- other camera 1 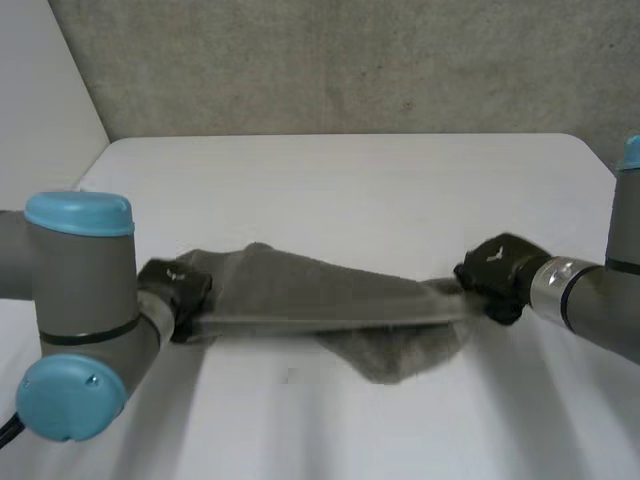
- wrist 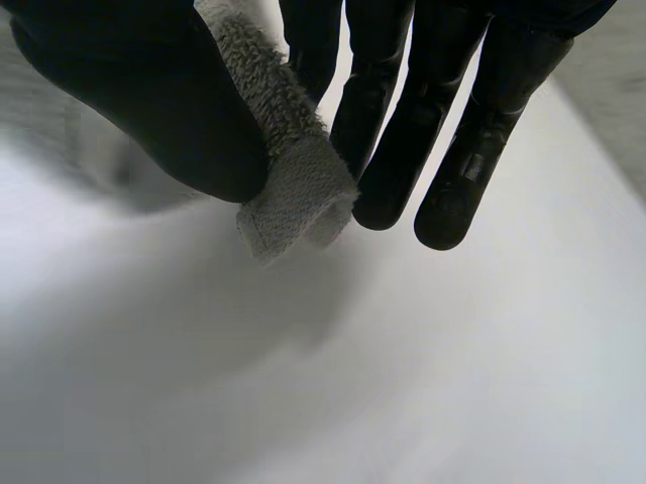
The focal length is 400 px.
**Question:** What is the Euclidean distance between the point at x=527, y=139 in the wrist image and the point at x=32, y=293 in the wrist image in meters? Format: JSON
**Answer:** {"estimate_m": 0.490}

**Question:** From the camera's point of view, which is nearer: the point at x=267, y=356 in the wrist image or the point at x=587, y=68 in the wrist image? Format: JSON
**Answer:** {"estimate": "point at x=267, y=356 in the wrist image"}

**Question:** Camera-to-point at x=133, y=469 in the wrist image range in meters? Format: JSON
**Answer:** {"estimate_m": 0.194}

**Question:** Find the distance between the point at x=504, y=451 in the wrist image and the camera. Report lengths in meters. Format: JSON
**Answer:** {"estimate_m": 0.287}

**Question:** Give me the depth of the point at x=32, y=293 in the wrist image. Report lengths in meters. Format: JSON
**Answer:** {"estimate_m": 0.202}

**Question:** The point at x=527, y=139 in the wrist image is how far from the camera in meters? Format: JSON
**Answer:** {"estimate_m": 0.462}

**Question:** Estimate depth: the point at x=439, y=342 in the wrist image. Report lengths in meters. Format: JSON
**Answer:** {"estimate_m": 0.310}

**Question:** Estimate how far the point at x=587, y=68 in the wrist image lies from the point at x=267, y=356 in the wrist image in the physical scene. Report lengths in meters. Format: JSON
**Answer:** {"estimate_m": 0.593}

